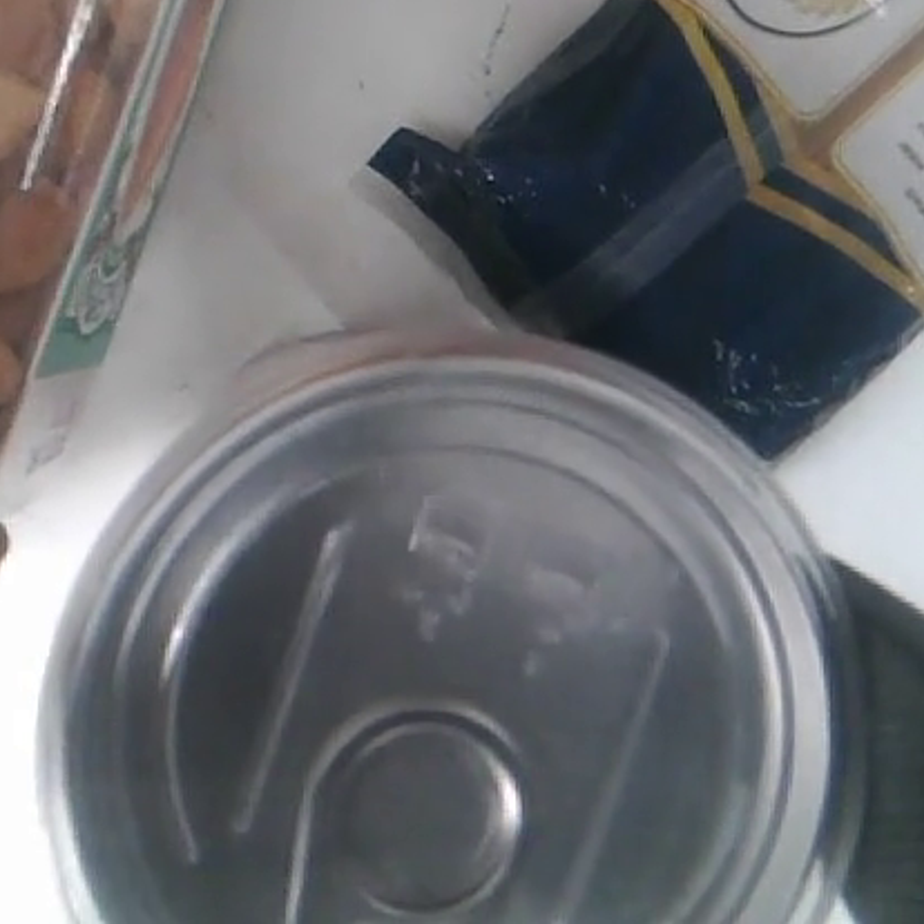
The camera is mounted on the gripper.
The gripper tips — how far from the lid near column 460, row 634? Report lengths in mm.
Around 20 mm.
